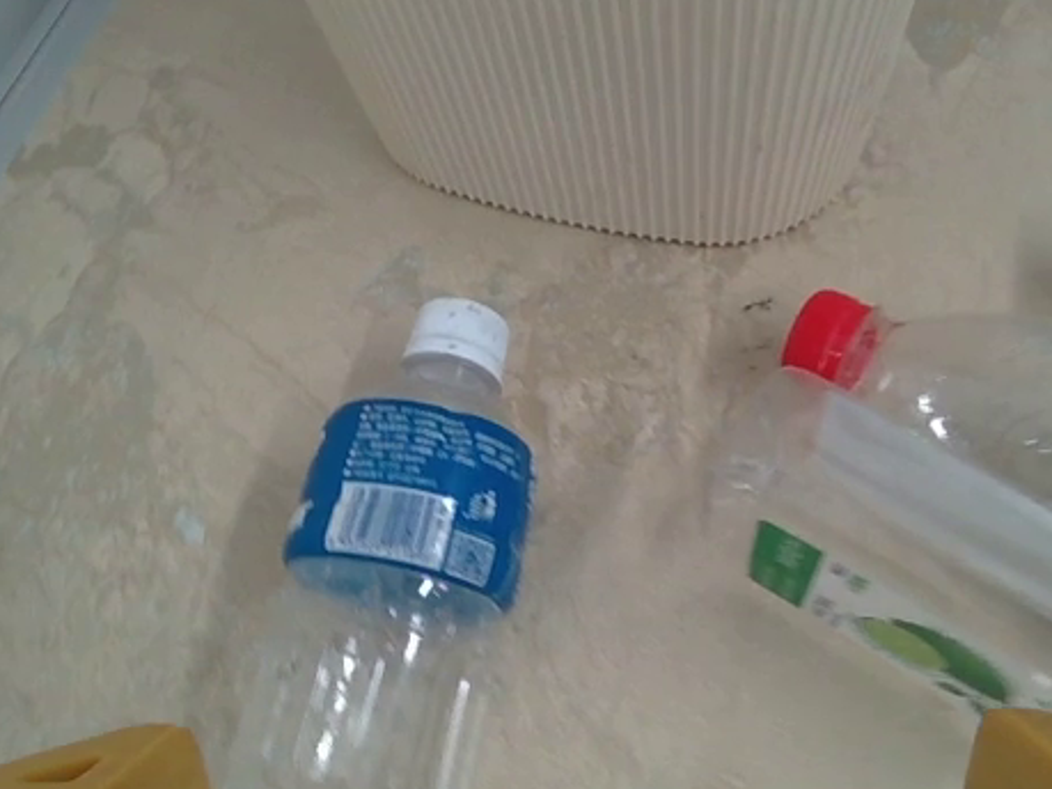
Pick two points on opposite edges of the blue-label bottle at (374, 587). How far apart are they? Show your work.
Actual size: about 5.6 cm
Endpoints: (287, 566), (498, 619)
Size in the image = sqrt((498 - 287)^2 + (619 - 566)^2) = 218 px
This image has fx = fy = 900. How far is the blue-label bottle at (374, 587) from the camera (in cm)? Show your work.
Distance from the camera = focal length * actual size / size in the image = 900 * 5.6 / 218 = 23.1 cm
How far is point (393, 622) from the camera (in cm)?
22.0
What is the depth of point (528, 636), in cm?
27.0
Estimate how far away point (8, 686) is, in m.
0.28
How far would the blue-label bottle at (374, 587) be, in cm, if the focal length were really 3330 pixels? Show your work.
Distance from the camera = focal length * actual size / size in the image = 3330 * 5.6 / 218 = 85.5 cm
